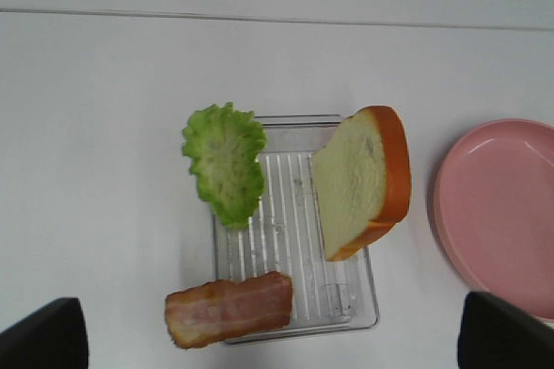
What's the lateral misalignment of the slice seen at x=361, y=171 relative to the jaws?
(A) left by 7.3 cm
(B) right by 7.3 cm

(B)

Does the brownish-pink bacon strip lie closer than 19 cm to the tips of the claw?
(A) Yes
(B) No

(B)

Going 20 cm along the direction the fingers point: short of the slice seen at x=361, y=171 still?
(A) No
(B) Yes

(B)

